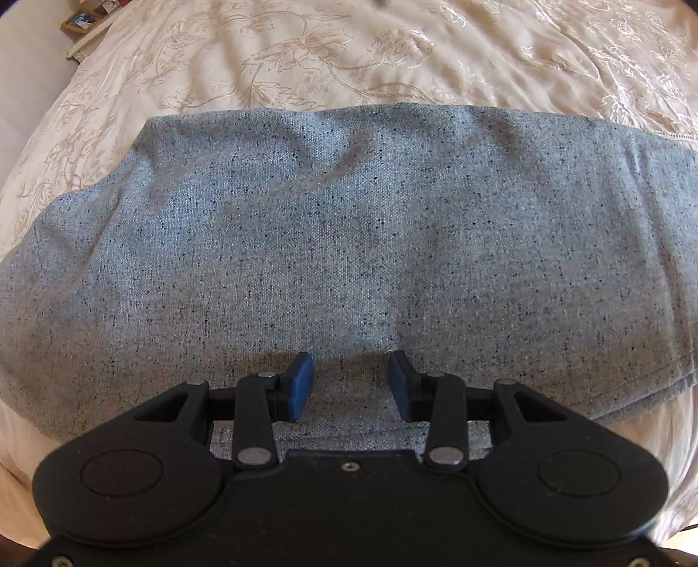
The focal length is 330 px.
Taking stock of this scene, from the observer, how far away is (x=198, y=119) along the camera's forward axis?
17.9 cm

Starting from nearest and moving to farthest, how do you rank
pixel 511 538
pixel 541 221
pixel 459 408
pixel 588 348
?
pixel 511 538, pixel 459 408, pixel 588 348, pixel 541 221

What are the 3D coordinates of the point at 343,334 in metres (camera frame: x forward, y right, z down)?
(0.151, -0.003, 0.024)

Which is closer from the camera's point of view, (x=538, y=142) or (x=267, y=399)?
(x=267, y=399)

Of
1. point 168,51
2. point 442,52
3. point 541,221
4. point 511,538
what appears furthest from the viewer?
point 168,51

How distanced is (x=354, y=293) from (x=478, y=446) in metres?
0.094

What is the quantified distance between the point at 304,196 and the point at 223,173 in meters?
0.055

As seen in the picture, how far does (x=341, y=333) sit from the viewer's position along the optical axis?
15.1cm

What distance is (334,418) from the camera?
14.1cm

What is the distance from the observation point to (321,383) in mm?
146

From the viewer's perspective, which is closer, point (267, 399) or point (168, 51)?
point (267, 399)

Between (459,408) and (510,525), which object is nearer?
(510,525)

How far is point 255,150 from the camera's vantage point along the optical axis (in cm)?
17.8

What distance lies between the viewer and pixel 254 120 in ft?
0.576

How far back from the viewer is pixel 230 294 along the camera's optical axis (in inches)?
6.49

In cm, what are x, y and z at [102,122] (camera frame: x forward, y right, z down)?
(26.2, -29.1, -18.9)

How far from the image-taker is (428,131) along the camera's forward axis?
0.170m

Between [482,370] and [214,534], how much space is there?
0.129 meters

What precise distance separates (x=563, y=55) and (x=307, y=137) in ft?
0.805

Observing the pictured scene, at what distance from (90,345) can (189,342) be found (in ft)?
0.271

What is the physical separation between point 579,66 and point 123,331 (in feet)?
1.327

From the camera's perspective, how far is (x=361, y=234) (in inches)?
6.47

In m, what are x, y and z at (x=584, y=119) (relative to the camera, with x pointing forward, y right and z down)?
(0.151, 0.154, -0.108)
